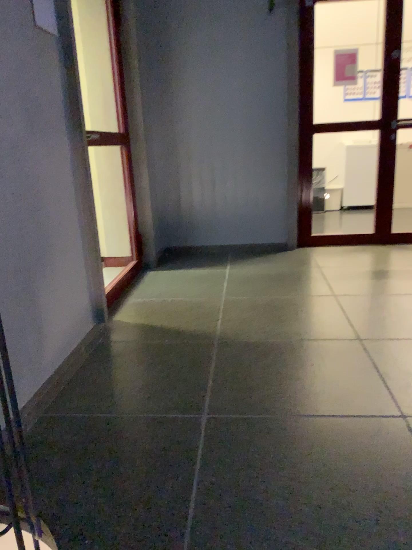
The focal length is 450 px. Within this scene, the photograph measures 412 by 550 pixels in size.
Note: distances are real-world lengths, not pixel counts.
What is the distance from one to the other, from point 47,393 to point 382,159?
3.47 metres

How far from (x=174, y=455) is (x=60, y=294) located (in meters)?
0.96

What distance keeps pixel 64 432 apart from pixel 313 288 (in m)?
2.00

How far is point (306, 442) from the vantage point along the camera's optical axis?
1.53 m

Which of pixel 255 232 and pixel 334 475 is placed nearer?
pixel 334 475

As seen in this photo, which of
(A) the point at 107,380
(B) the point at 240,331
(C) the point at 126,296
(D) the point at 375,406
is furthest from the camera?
(C) the point at 126,296

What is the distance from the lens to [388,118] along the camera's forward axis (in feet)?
12.9

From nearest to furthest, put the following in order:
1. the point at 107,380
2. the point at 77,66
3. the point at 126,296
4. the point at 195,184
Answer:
the point at 107,380, the point at 77,66, the point at 126,296, the point at 195,184

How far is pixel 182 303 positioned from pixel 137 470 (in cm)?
158

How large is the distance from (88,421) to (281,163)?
2.99 meters

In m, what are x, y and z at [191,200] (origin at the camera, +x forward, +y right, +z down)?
(4.22, -0.13, -0.64)

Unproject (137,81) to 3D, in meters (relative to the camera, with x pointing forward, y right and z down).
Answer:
(3.93, -0.59, -1.62)

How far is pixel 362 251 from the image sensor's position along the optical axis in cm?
399

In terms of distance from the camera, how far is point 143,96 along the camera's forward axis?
400 cm

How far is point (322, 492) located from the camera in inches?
52.1

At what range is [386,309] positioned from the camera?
2.65 m

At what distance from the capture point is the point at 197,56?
388cm

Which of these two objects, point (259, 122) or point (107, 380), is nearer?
point (107, 380)

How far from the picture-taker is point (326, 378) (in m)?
1.94

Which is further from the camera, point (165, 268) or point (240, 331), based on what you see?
point (165, 268)

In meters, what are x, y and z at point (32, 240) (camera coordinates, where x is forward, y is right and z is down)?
(1.83, -0.70, -0.11)

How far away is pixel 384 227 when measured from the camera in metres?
4.19

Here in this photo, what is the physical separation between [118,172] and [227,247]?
1.24 meters
